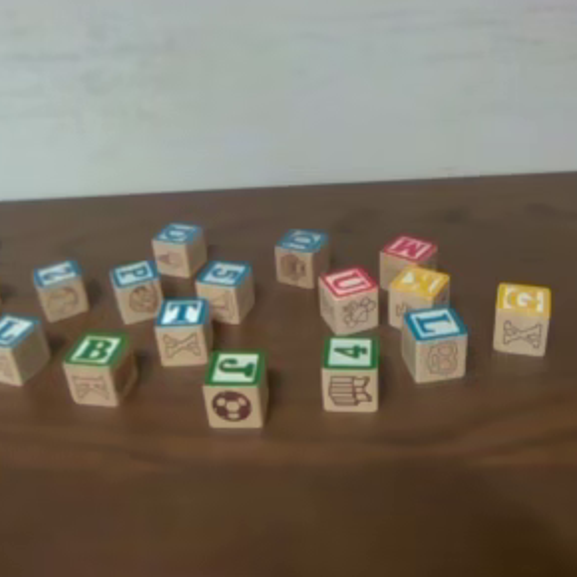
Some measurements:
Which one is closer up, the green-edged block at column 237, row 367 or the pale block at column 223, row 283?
green-edged block

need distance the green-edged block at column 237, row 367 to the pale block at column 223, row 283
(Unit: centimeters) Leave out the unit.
8.7

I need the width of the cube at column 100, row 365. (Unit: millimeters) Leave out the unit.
41

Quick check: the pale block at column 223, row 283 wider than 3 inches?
nope

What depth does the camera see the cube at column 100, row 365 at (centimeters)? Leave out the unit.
36.0

